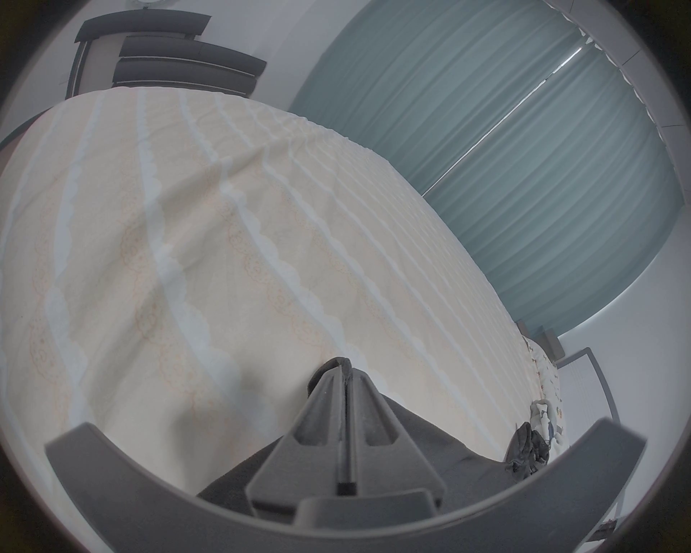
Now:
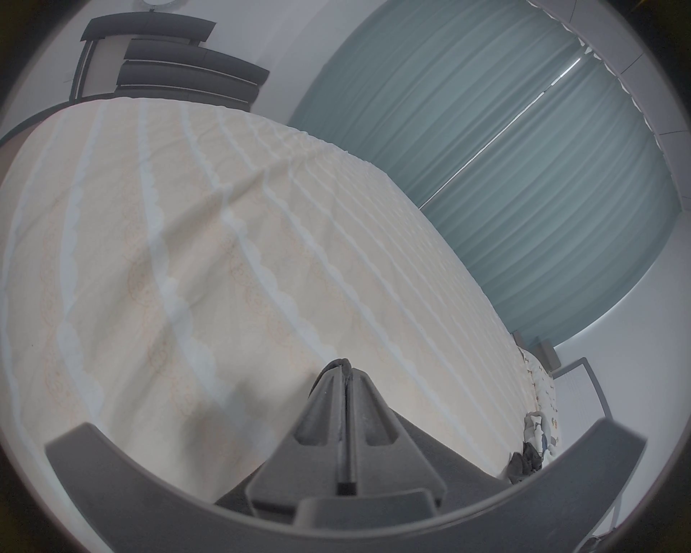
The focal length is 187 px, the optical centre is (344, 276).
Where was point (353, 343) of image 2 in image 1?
[359, 317]
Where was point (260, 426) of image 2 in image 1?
[257, 401]
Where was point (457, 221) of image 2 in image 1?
[459, 209]
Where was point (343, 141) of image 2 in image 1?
[342, 130]
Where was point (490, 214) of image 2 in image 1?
[493, 201]
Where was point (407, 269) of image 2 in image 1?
[411, 249]
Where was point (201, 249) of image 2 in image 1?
[199, 217]
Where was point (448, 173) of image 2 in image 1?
[450, 160]
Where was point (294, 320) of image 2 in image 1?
[296, 289]
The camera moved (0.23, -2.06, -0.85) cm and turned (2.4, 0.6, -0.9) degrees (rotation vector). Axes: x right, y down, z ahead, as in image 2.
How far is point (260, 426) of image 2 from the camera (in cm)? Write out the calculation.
Same point in image 1: (257, 401)
Lens distortion: too large to triangulate
Estimated depth ~ 8.9 cm
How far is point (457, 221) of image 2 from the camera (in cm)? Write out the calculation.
Same point in image 1: (459, 209)
Lens distortion: too large to triangulate
Estimated depth ~ 122.9 cm
